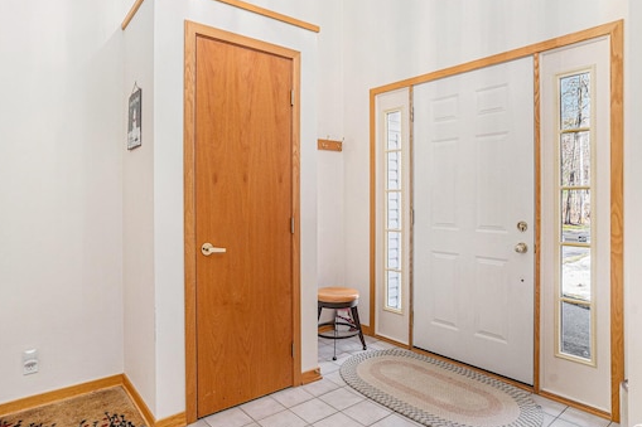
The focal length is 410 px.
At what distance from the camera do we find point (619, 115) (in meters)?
2.14

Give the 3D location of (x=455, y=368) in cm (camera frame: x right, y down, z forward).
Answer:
(95, 109, 288)

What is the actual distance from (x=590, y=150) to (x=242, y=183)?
201cm

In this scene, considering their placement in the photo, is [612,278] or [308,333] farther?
[308,333]

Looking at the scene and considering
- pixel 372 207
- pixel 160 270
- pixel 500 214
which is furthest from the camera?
pixel 372 207

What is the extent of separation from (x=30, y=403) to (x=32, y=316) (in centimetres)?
50

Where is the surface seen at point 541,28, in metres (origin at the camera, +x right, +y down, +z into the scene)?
(1.38, -1.16, 2.48)

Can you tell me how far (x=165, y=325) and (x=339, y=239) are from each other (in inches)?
79.4

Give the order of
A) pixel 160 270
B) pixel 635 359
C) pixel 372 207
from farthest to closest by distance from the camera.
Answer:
1. pixel 372 207
2. pixel 160 270
3. pixel 635 359

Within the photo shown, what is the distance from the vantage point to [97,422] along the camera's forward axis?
88.1 inches

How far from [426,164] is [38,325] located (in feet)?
9.17

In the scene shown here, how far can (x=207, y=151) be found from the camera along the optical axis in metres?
2.28

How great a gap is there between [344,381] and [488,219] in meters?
1.46

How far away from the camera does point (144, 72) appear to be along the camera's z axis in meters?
2.24

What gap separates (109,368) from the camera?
8.77ft

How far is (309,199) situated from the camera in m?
2.72

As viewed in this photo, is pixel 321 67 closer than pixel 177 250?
No

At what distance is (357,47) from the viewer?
3727 millimetres

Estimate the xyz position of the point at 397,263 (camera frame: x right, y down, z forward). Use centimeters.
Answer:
(65, 42, 343)

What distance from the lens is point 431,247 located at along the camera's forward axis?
10.3 ft

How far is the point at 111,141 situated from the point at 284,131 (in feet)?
3.70

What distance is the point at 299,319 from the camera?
2.68 meters

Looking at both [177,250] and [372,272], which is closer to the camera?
[177,250]
